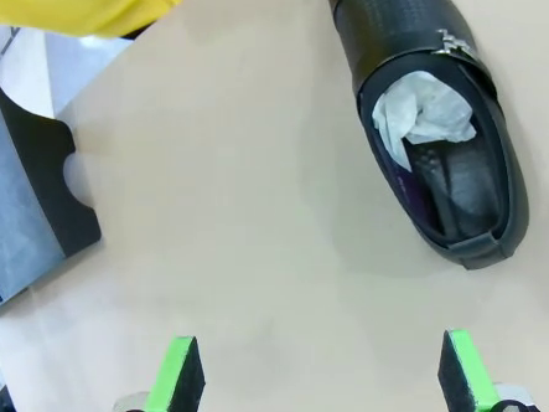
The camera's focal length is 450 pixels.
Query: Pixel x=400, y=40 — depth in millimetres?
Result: 246
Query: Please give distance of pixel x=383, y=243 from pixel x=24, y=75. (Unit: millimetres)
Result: 2655
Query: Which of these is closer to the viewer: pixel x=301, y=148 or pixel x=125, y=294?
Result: pixel x=301, y=148
